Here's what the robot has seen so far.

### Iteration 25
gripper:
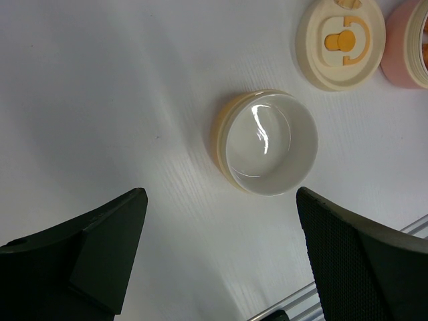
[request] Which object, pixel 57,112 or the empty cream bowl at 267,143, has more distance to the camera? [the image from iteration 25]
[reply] the empty cream bowl at 267,143

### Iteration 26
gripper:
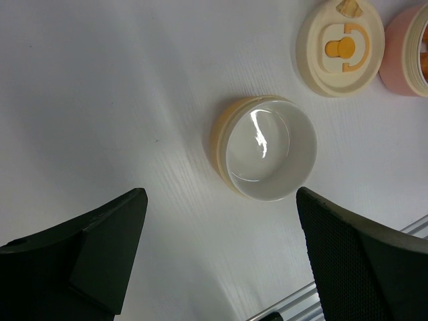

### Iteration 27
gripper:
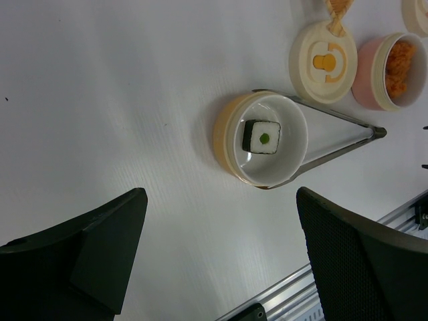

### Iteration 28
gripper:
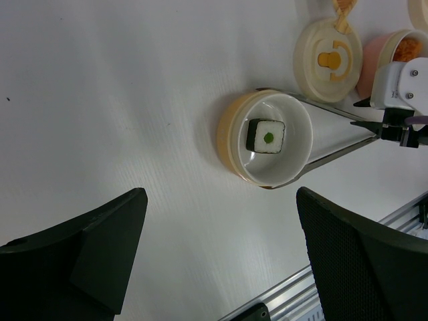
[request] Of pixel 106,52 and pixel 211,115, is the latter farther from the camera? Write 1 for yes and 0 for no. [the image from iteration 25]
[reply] 1
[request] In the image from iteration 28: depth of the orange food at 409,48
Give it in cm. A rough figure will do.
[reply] 39 cm

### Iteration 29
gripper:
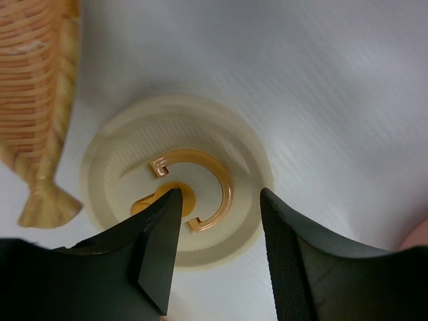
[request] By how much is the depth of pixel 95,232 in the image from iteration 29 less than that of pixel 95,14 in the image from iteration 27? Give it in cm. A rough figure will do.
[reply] 7 cm
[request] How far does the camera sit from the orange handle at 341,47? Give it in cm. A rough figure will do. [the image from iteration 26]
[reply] 31 cm

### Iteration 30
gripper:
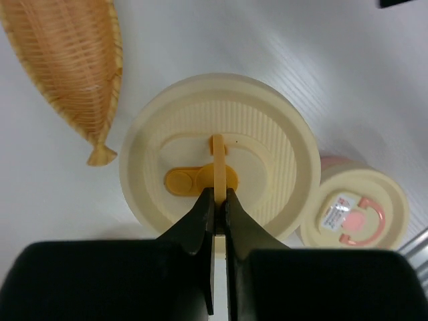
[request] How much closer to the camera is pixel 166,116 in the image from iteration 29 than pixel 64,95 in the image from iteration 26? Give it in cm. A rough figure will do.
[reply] 10 cm
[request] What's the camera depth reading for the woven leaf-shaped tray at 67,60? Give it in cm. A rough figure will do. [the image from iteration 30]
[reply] 28 cm
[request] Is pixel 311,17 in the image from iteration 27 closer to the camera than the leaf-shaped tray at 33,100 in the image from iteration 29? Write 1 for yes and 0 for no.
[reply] 0
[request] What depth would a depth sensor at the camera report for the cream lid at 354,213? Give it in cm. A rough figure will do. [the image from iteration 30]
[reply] 27 cm
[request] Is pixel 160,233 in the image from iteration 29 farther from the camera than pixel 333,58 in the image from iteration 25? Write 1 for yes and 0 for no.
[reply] 0
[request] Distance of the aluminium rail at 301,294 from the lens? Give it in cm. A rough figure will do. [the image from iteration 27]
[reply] 46 cm
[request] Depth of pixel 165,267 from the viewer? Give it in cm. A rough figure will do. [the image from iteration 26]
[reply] 33 cm
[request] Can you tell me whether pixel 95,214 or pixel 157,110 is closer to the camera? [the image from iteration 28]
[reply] pixel 95,214
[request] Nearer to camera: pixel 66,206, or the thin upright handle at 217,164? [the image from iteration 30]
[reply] the thin upright handle at 217,164
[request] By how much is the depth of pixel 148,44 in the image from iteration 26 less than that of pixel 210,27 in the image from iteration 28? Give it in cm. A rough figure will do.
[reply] 4 cm
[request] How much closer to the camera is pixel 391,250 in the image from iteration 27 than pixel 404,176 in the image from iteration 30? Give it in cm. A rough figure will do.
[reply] 27 cm
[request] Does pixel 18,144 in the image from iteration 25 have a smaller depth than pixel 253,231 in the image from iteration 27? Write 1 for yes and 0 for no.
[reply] 1
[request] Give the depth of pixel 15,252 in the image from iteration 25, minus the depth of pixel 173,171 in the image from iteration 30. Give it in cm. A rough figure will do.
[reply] -9 cm
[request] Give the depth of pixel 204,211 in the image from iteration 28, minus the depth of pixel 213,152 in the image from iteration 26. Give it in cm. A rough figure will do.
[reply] 6 cm
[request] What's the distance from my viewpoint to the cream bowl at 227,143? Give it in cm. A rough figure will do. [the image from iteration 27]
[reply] 30 cm
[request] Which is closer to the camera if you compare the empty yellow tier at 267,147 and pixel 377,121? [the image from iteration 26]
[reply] the empty yellow tier at 267,147
